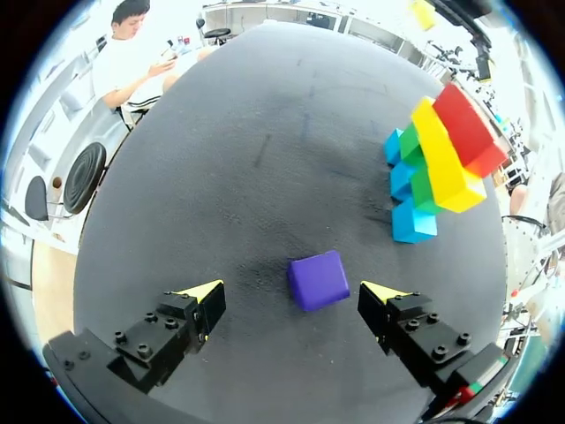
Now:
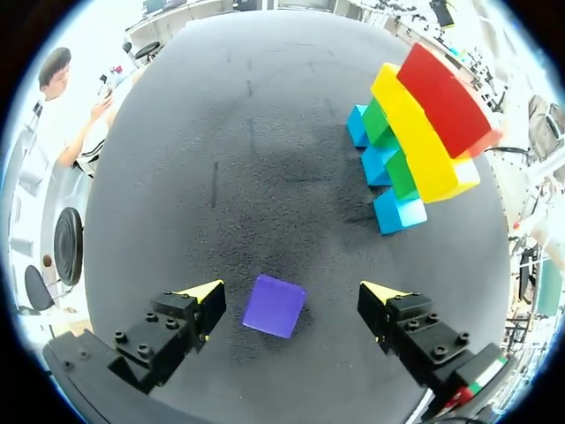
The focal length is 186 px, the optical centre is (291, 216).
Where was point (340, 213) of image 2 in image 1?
[361, 208]
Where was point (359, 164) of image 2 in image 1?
[387, 177]
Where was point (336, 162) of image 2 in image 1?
[368, 169]
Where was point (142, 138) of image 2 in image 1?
[206, 96]
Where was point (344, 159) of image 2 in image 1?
[376, 169]
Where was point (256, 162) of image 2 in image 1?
[303, 146]
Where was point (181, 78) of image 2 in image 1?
[253, 63]
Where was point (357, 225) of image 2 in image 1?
[374, 224]
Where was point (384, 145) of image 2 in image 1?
[412, 163]
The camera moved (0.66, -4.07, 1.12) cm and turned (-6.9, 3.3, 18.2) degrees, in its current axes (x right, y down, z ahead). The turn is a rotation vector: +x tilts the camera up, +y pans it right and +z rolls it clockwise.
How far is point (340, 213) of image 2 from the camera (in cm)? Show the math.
Match in image 1: (361, 208)
Lens distortion: small
Corrected for the turn = (361, 208) rotated by (6.9, -3.3, -18.2) degrees = (341, 166)
Shift in y = 166 - 213 = -47 px
Pixels from centre = 166 - 216 = -50 px
Depth = (focal length × move down - pixels from centre × move ahead) / shift = (186 × (-4.07) - (-50) × 1.12) / (-47) = (-757.02 - (-56)) / (-47) = -701.02 / (-47) = 14.9 cm
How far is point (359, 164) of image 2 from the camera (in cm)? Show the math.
Match in image 1: (387, 177)
Lens distortion: too large to triangulate
Depth by eye ≈ 15.9 cm
